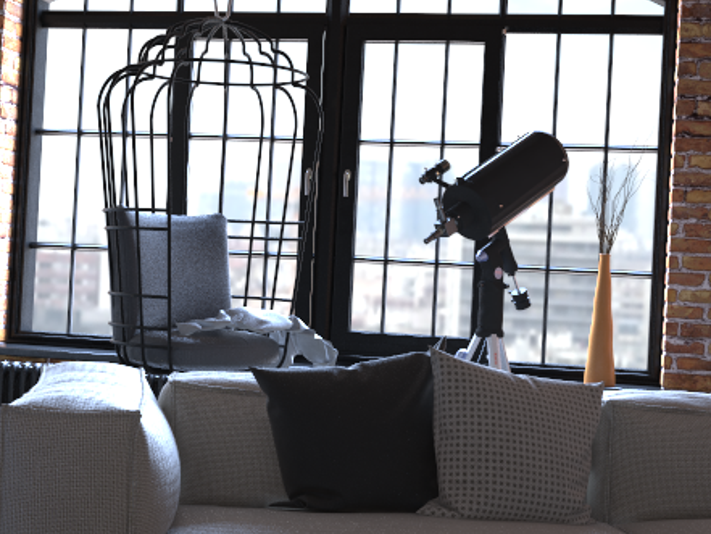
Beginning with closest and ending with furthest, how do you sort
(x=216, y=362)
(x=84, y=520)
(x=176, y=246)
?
(x=84, y=520)
(x=216, y=362)
(x=176, y=246)

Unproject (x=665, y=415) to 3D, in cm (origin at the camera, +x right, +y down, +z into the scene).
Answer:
(74, 36, 350)

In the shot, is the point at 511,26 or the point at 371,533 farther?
the point at 511,26

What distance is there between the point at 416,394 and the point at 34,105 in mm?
3769

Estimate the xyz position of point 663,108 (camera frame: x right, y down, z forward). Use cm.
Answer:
(127, -65, 598)

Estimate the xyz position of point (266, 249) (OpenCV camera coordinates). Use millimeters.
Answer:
(-394, -79, 6319)

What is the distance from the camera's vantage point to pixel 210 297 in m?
4.84

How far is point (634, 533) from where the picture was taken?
3312 millimetres

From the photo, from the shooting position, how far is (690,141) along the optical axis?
5746 mm

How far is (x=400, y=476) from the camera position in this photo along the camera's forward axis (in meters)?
3.17

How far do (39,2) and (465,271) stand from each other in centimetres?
3763

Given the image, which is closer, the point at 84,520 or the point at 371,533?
the point at 84,520

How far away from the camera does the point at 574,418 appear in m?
3.31

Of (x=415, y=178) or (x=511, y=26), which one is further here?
(x=415, y=178)

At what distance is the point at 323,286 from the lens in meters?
6.25

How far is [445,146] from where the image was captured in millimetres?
6193

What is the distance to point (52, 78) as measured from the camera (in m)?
43.3

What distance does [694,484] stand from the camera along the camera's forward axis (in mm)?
3442

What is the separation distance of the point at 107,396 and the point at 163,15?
12.8 feet

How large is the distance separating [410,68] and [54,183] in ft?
37.7

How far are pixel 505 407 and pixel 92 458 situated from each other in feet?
3.37

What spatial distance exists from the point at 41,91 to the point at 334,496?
392cm

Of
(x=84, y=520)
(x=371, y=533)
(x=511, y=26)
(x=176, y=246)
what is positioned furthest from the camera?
(x=511, y=26)
